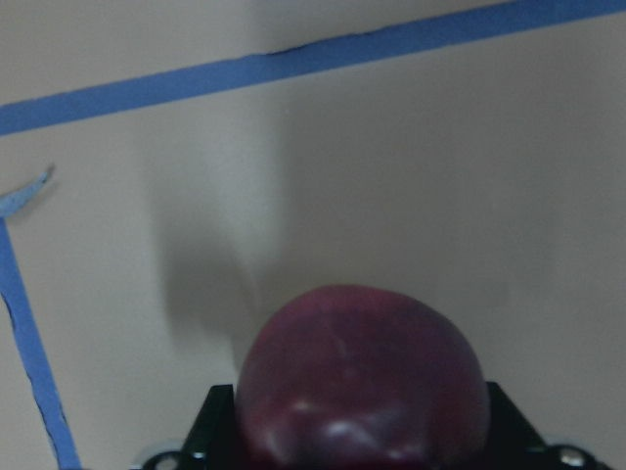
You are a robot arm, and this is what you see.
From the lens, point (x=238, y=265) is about 16.3 centimeters away.
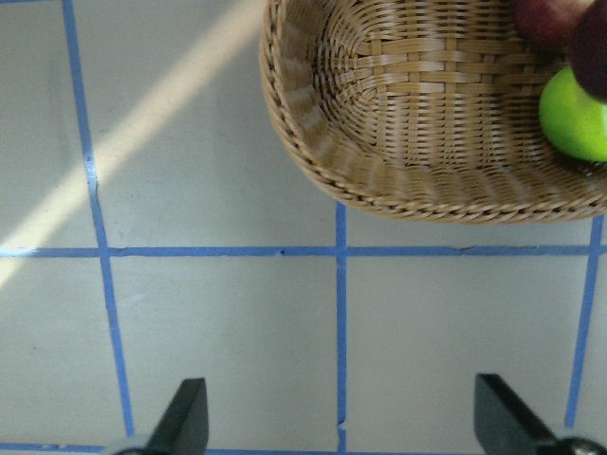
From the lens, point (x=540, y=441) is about 10.9 centimeters away.
